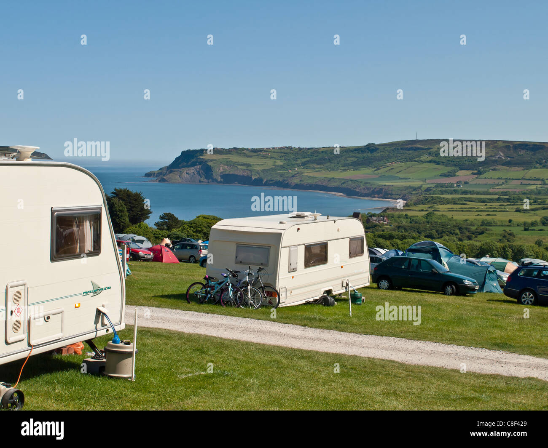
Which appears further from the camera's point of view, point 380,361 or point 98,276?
point 380,361

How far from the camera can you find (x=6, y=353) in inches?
253

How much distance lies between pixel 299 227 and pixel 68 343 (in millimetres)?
8971

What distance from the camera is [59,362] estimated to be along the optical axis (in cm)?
839

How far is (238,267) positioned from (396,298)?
6032mm

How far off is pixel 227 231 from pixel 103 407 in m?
9.33

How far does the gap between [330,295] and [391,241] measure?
41404 millimetres

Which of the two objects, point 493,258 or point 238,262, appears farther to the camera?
point 493,258

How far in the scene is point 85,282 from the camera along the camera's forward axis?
25.2 ft

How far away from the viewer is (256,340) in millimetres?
11477

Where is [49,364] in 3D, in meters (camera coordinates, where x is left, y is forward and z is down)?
(3.51, 8.28, 2.19)

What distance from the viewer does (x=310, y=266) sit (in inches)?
626

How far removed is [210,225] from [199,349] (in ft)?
146

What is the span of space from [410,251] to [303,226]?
13.2m

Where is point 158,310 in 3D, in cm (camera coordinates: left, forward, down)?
(311, 1427, 232)

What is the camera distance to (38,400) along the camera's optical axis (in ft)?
21.6

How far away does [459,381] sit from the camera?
8867 millimetres

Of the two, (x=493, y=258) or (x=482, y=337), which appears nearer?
(x=482, y=337)

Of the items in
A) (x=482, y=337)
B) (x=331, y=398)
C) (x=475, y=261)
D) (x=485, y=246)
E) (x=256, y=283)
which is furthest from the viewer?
(x=485, y=246)

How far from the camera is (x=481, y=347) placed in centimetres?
1160

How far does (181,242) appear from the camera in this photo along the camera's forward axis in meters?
33.9

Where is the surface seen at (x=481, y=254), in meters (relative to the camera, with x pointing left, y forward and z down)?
(-23.80, 60.69, 3.46)

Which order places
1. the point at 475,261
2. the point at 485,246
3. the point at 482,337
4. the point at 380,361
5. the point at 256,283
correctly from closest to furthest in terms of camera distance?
the point at 380,361
the point at 482,337
the point at 256,283
the point at 475,261
the point at 485,246
